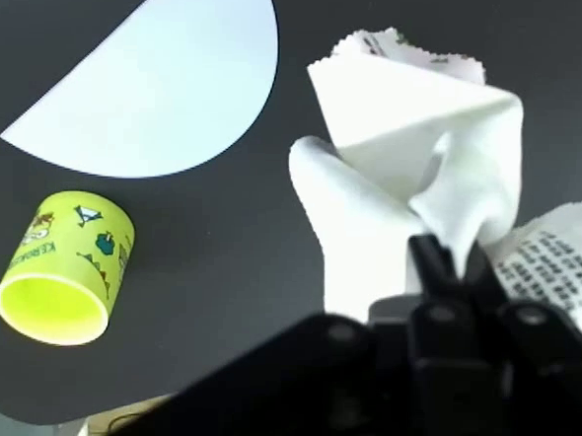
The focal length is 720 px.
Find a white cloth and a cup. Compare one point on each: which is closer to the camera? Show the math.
White cloth: pixel (446, 200), depth ≈ 16.4 cm
Cup: pixel (64, 271), depth ≈ 54.4 cm
Depths: 16.4 < 54.4
Closer to the camera: white cloth
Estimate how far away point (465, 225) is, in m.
0.162
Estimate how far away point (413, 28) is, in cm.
49.3
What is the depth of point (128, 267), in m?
0.672
